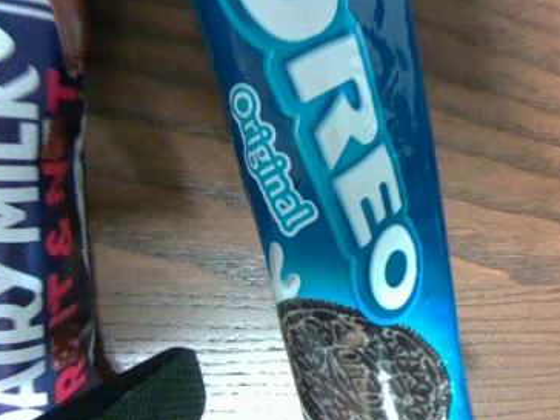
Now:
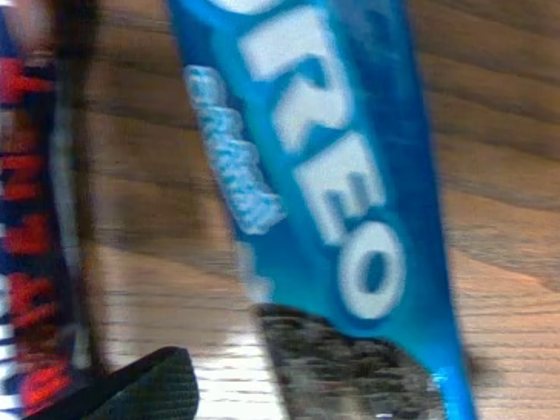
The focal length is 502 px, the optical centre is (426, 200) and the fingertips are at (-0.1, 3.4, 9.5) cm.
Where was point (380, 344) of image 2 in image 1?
[401, 331]
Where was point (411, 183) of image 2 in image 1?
[423, 191]
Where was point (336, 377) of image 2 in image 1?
[361, 361]
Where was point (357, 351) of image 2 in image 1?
[382, 337]
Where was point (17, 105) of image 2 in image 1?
[55, 113]
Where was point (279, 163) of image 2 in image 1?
[319, 174]
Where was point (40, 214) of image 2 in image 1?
[68, 218]
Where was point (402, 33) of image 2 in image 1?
[414, 59]
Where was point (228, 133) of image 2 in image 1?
[273, 145]
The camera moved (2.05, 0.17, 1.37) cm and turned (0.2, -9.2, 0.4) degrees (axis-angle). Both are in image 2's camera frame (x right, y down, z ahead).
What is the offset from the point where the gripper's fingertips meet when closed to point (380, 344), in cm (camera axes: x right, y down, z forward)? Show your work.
Match in image 1: (401, 331)
Lens distortion: small
With the camera's turn undone = (401, 331) rotated by (-0.2, 9.2, -0.4) degrees = (483, 333)
Disparity in x = 483 − 380 = 103 px
Pixels from centre = 483 − 426 = 57 px
Depth = (focal length × move right − pixels from centre × move ahead) ÷ disparity = (502 × 2.05 − 57 × 1.37) ÷ 103 = (1029.1 − 78.09) ÷ 103 = 951.01 ÷ 103 = 9.2 cm
Right of the camera = (x − centre x) × depth ÷ focal length = (380 − 426) × 9.2 ÷ 502 = -0.8 cm
Down from the camera = (y − centre y) × depth ÷ focal length = (344 − 200) × 9.2 ÷ 502 = 2.6 cm
From the fingertips = (right, down, depth) − fingertips = (-0.8, 2.6, 9.2) − (-0.1, 3.4, 9.5) = (-0.7, -0.8, -0.3) cm
Is that point where the fingertips would close? yes
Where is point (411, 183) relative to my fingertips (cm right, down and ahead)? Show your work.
Match in image 1: (423, 191)
Lens distortion: small
With the camera's turn undone = (423, 191) rotated by (-0.2, 9.2, -0.4) degrees = (504, 192)
Disparity in x = 504 − 411 = 93 px
Pixels from centre = 504 − 426 = 78 px
Depth = (focal length × move right − pixels from centre × move ahead) ÷ disparity = (502 × 2.05 − 78 × 1.37) ÷ 93 = (1029.1 − 106.86) ÷ 93 = 922.24 ÷ 93 = 9.9 cm
Right of the camera = (x − centre x) × depth ÷ focal length = (411 − 426) × 9.9 ÷ 502 = -0.3 cm
Down from the camera = (y − centre y) × depth ÷ focal length = (183 − 200) × 9.9 ÷ 502 = -0.3 cm
From the fingertips = (right, down, depth) − fingertips = (-0.3, -0.3, 9.9) − (-0.1, 3.4, 9.5) = (-0.2, -3.7, 0.4) cm
Is that point where the fingertips would close? no
